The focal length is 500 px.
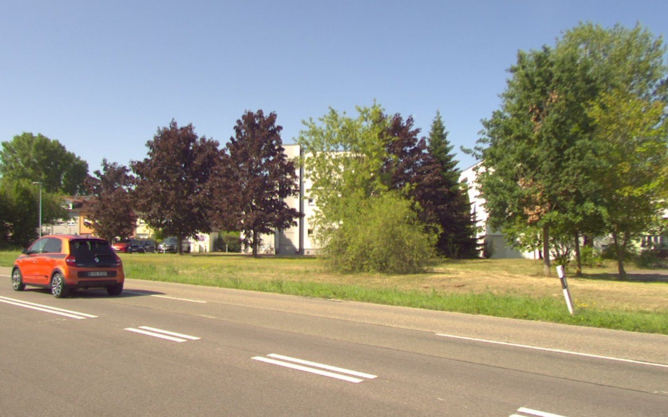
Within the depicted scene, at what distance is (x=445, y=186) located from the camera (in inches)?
1549

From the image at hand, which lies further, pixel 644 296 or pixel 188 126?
pixel 188 126

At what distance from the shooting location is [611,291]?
575 inches

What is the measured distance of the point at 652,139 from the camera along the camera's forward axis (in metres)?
21.8

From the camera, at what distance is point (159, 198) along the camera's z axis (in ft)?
129

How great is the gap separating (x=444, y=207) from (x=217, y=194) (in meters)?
16.3

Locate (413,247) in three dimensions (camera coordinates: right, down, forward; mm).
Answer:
(2919, 1429, 19082)

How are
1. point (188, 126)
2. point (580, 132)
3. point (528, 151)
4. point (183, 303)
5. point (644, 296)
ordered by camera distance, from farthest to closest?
point (188, 126) → point (580, 132) → point (528, 151) → point (644, 296) → point (183, 303)

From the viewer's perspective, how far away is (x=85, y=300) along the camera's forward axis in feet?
37.5

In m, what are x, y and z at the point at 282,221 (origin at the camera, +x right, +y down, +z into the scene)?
(-3.42, 0.82, 32.82)

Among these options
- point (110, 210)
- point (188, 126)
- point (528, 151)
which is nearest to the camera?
point (528, 151)

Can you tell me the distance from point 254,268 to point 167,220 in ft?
44.8

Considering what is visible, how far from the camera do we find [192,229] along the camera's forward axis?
3649cm

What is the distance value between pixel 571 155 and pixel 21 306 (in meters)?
17.4

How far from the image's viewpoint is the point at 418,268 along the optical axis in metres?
19.7

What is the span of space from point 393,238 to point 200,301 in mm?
9960

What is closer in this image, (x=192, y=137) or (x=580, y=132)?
(x=580, y=132)

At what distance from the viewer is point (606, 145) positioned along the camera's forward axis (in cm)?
1810

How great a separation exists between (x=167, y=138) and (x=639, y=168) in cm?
3018

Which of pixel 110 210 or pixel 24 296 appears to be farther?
pixel 110 210

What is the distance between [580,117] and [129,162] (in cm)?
3180

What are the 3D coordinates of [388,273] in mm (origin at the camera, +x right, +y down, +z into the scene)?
(2054, 2428, 19389)

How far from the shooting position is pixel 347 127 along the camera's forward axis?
2893 centimetres
